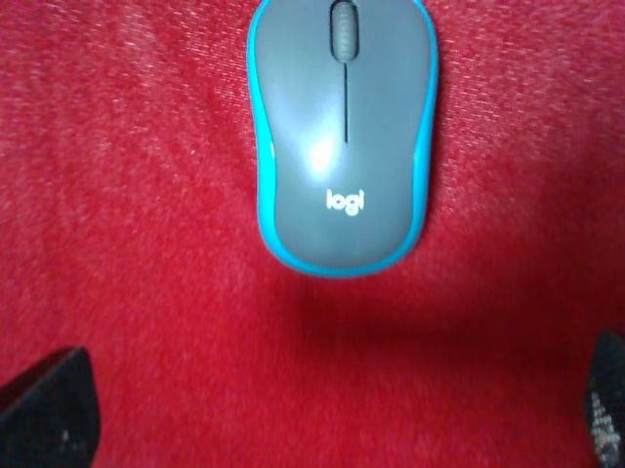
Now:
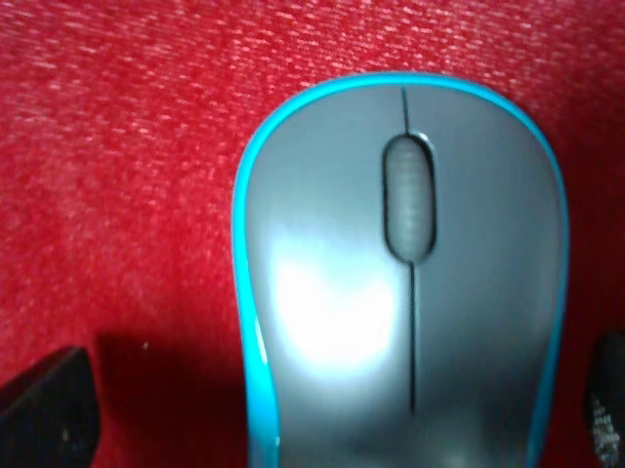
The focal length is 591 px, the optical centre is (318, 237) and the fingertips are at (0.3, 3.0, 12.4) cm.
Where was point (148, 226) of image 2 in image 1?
[195, 74]
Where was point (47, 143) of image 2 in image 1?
[136, 20]
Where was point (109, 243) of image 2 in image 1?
[171, 84]
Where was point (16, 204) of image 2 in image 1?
[115, 59]
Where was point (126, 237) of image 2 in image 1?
[181, 81]
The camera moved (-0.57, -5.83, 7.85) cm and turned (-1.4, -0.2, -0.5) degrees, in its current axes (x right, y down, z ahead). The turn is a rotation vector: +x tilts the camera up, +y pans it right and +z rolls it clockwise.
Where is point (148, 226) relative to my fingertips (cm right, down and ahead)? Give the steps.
Same point in image 1: (195, 74)
Lens distortion: small
With the camera's turn undone = (195, 74) rotated by (1.4, 0.2, 0.5) degrees = (198, 57)
Shift in y = 57 - 226 = -169 px
Pixels from centre = 57 - 237 = -180 px
Depth = (focal length * move down - pixels from centre * move ahead) / shift = (591 * (-5.83) - (-180) * 7.85) / (-169) = (-3445.53 - (-1413)) / (-169) = -2032.53 / (-169) = 12.0 cm
Right of the camera = (x - centre x) * depth / focal length = (148 - 318) * 12.0 / 591 = -3.5 cm
Down from the camera = (y - centre y) * depth / focal length = (226 - 237) * 12.0 / 591 = -0.2 cm
Offset = (right, down, depth) - fingertips = (-3.5, -0.2, 12.0) - (0.3, 3.0, 12.4) = (-3.8, -3.2, -0.4) cm
Between the fingers? no
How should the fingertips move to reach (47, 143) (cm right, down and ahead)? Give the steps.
Same point in image 1: (136, 20)
Lens distortion: small
With the camera's turn undone = (136, 20) rotated by (1.4, 0.2, 0.5) degrees = (139, 2)
Shift in y = 2 - 143 = -141 px
Pixels from centre = 2 - 237 = -235 px
Depth = (focal length * move down - pixels from centre * move ahead) / shift = (591 * (-5.83) - (-235) * 7.85) / (-141) = (-3445.53 - (-1844.75)) / (-141) = -1600.78 / (-141) = 11.4 cm
Right of the camera = (x - centre x) * depth / focal length = (47 - 318) * 11.4 / 591 = -5.2 cm
Down from the camera = (y - centre y) * depth / focal length = (143 - 237) * 11.4 / 591 = -1.8 cm
Offset = (right, down, depth) - fingertips = (-5.2, -1.8, 11.4) - (0.3, 3.0, 12.4) = (-5.5, -4.8, -1.0) cm
Between the fingers? no
